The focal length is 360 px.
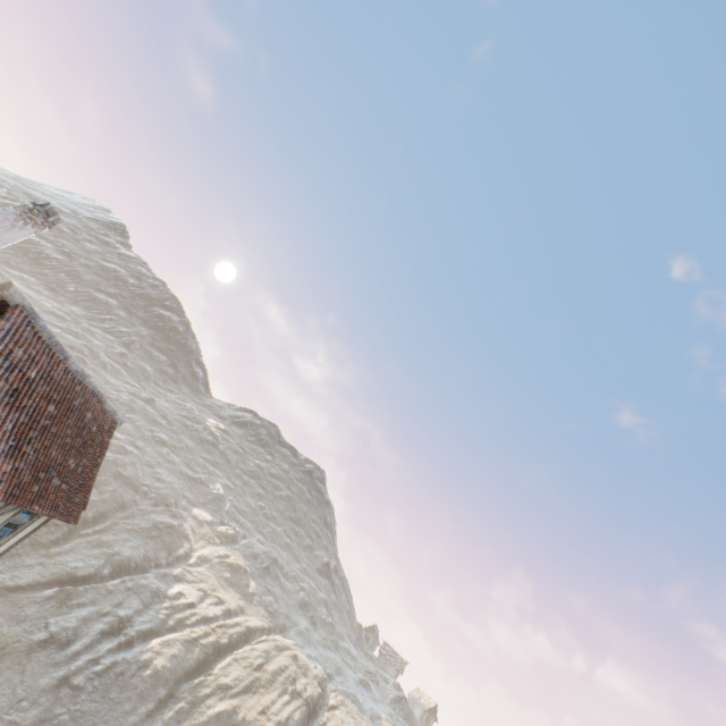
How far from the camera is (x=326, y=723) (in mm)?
34094

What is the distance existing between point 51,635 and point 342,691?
3330 centimetres

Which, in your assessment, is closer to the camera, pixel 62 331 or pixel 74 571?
pixel 74 571

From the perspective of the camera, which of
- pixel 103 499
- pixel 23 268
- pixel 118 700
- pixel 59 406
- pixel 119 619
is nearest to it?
pixel 59 406

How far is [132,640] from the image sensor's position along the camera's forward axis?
91.5 feet

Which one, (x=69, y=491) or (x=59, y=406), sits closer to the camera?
(x=59, y=406)

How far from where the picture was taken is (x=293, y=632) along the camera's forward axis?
47594 millimetres

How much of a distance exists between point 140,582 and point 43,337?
33520 millimetres

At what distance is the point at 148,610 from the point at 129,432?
31.3 metres

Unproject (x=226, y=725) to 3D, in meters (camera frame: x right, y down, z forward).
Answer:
(-10.35, 27.44, 27.48)

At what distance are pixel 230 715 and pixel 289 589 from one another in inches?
1284

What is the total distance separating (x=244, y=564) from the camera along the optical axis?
51.9 metres

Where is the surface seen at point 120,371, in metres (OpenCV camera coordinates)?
(-49.41, 1.74, 74.06)

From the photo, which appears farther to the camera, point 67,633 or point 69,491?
point 67,633

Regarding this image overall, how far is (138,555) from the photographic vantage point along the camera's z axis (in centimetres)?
3588

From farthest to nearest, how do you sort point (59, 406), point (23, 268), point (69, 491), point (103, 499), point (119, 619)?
point (23, 268)
point (103, 499)
point (119, 619)
point (69, 491)
point (59, 406)

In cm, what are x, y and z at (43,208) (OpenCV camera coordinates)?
(-871, -422, 990)

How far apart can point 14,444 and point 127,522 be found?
36992mm

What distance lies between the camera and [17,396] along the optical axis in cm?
880

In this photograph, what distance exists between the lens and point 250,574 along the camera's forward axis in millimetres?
50500

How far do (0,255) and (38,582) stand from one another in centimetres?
8037

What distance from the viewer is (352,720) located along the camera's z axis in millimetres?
37469

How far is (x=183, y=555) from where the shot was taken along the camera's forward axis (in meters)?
42.1
